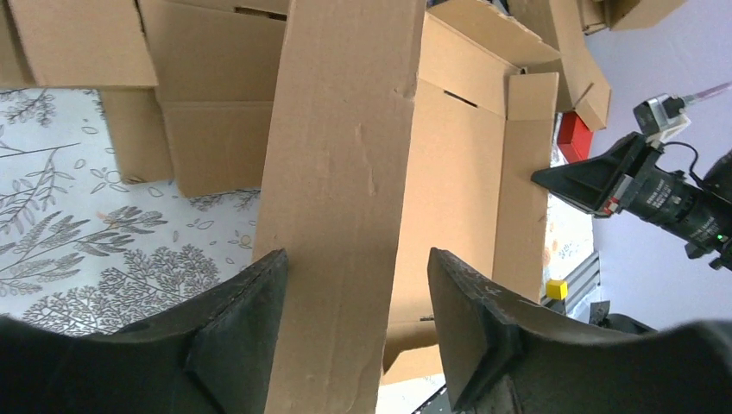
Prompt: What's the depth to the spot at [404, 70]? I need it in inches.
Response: around 5.5 inches

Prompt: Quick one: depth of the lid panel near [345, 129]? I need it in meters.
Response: around 0.145 meters

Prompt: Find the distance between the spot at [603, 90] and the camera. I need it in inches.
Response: around 25.8 inches

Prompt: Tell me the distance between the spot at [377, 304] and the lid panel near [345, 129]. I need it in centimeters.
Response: around 6.8 centimeters

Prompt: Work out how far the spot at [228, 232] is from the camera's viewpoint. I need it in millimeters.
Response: around 271 millimeters

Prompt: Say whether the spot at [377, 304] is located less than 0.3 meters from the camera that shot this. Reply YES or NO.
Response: YES

